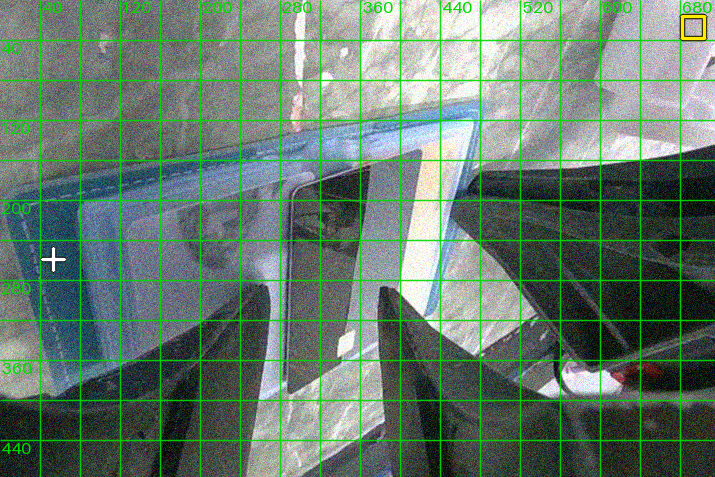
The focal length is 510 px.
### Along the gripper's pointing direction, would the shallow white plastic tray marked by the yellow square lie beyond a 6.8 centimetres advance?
Yep.

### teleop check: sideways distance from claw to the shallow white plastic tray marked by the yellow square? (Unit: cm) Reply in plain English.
My estimate is 12.9 centimetres right.

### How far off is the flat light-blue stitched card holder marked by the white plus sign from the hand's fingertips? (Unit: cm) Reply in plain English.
7.7 centimetres in a straight line.

